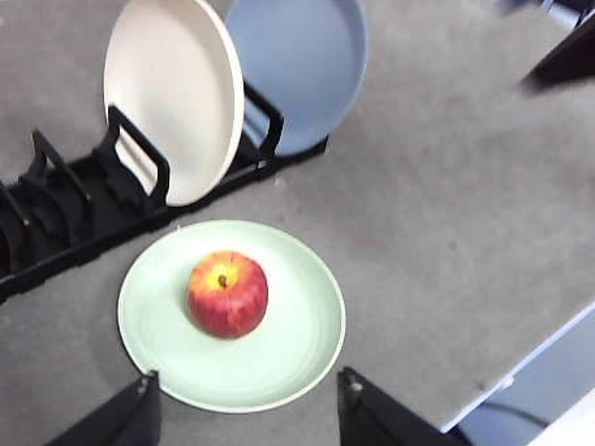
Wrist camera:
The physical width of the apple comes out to 6.8 centimetres.
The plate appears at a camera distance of 52.3 centimetres.
